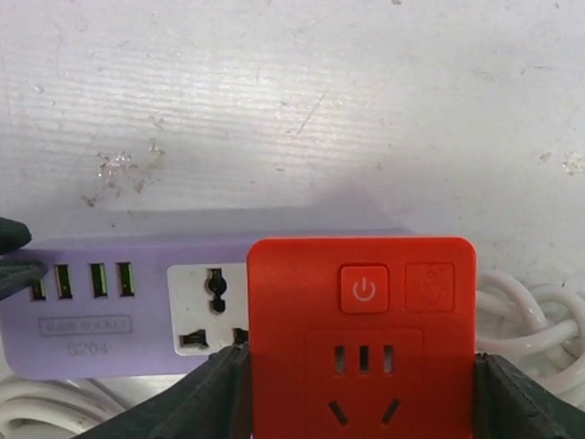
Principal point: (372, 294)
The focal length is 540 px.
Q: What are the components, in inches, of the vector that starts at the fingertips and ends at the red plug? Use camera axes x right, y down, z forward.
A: [0.0, -0.7, -0.7]
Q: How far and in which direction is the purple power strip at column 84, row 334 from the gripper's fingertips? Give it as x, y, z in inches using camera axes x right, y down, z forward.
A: [-4.0, -0.1, 1.7]
